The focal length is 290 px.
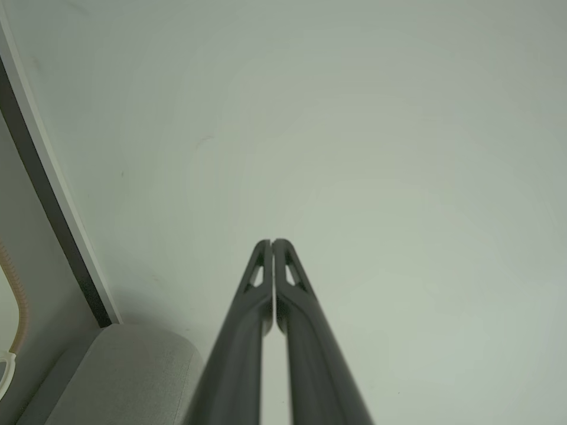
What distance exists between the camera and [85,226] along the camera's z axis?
622 millimetres

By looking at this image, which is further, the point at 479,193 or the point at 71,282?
the point at 71,282

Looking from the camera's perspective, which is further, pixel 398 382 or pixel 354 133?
pixel 398 382

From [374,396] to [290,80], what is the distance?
1044mm

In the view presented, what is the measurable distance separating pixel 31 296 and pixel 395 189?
780mm

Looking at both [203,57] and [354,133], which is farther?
[354,133]

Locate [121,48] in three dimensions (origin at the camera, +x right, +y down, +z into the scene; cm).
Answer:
(-26.0, -26.5, 45.2)

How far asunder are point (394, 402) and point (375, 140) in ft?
3.177

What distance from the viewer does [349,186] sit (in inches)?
23.09

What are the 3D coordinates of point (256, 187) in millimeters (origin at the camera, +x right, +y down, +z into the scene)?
(-54, -50, 582)

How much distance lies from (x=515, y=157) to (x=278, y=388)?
91.5 centimetres

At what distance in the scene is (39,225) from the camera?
0.578 metres

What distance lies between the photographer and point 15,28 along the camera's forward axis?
1.404 feet

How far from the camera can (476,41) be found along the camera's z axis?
46.5cm

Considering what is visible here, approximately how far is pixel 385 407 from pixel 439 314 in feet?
1.693

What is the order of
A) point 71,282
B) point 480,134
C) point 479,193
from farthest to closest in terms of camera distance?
point 71,282, point 479,193, point 480,134

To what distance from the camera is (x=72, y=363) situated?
21.79 inches

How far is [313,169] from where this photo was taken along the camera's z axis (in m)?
0.567

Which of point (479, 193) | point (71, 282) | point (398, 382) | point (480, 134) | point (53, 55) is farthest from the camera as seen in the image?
point (398, 382)

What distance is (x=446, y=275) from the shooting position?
27.89 inches

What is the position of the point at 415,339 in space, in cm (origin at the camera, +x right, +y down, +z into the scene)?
(38.1, 36.8, 83.2)

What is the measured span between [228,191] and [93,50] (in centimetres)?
32.6

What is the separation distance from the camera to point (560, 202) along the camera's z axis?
605 mm
